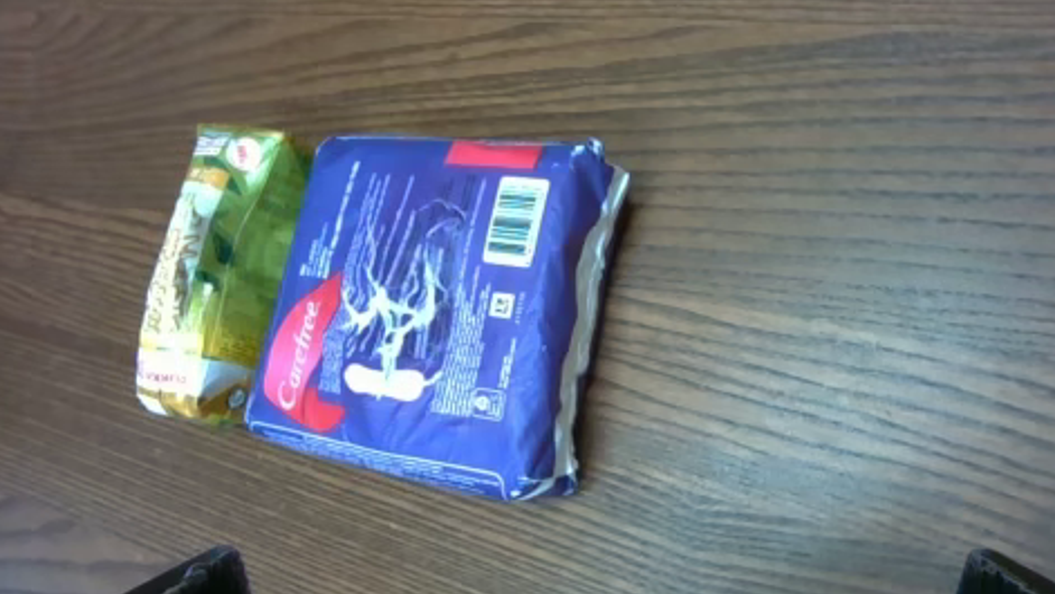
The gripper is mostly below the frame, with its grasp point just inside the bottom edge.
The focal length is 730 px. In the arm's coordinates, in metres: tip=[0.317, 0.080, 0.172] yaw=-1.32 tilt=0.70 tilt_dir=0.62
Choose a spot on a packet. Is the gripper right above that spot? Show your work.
Packet: at (437, 303)
Where the gripper would land: (747, 520)
Gap right in the image ≈ -0.099 m
Gap up in the image ≈ 0.075 m
Image right, in the arm's axes = (cos(yaw), sin(yaw)) = (cos(-1.32), sin(-1.32)) = (0.248, -0.969)
Image up, in the arm's axes = (-sin(yaw), cos(yaw)) = (0.969, 0.248)
Move = gap right · image right + gap up · image up = -0.099 · (0.248, -0.969) + 0.075 · (0.969, 0.248) = (0.048, 0.115) m
Goal = tip + move = (0.317, 0.080) + (0.048, 0.115) = (0.365, 0.195) m
Distance to move = √(0.048² + 0.115²) = 0.125 m
Lined up (within 0.02 m)? 0.125 ≥ 0.02, so no
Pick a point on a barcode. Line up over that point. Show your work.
Barcode: at (518, 214)
Where the gripper would land: (747, 520)
Gap right in the image ≈ -0.070 m
Gap up in the image ≈ 0.106 m
Image right, in the arm's axes = (cos(yaw), sin(yaw)) = (cos(-1.32), sin(-1.32)) = (0.248, -0.969)
Image up, in the arm's axes = (-sin(yaw), cos(yaw)) = (0.969, 0.248)
Move = gap right · image right + gap up · image up = -0.070 · (0.248, -0.969) + 0.106 · (0.969, 0.248) = (0.085, 0.094) m
Goal = tip + move = (0.317, 0.080) + (0.085, 0.094) = (0.402, 0.174) m
Distance to move = √(0.085² + 0.094²) = 0.127 m
Already lined up (within 0.02 m)? 0.127 ≥ 0.02, so no
